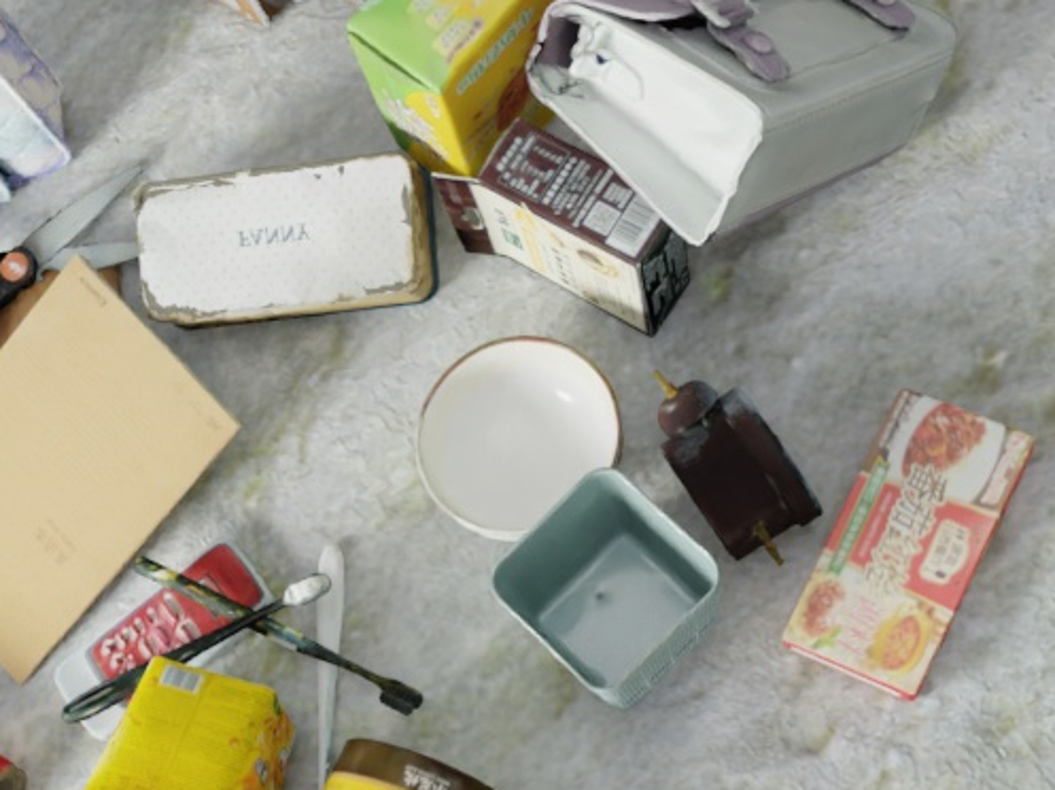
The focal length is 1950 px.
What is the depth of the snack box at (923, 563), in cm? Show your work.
Opposite edges: (968, 411), (846, 674)
Real size parallel to the image plane ≈ 15.4 cm
Size in pixels = √((968 − 846)² + (674 − 411)²) = 290 px
Depth = focal length × real size / size in pixels = 1950 × 15.4 / 290 = 103.6 cm
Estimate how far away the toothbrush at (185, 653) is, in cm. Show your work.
Opposite edges: (62, 711), (329, 576)
Real size parallel to the image plane ≈ 16.9 cm
Size in pixels = √((329 − 62)² + (711 − 576)²) = 299 px
Depth = focal length × real size / size in pixels = 1950 × 16.9 / 299 = 110.2 cm
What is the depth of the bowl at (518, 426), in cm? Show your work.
Opposite edges: (429, 496), (595, 365)
Real size parallel to the image plane ≈ 11.7 cm
Size in pixels = √((595 − 429)² + (496 − 365)²) = 211 px
Depth = focal length × real size / size in pixels = 1950 × 11.7 / 211 = 108.1 cm
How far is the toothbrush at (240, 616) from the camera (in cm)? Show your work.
Opposite edges: (136, 558), (421, 704)
Real size parallel to the image plane ≈ 18.2 cm
Size in pixels = √((421 − 136)² + (704 − 558)²) = 320 px
Depth = focal length × real size / size in pixels = 1950 × 18.2 / 320 = 110.9 cm
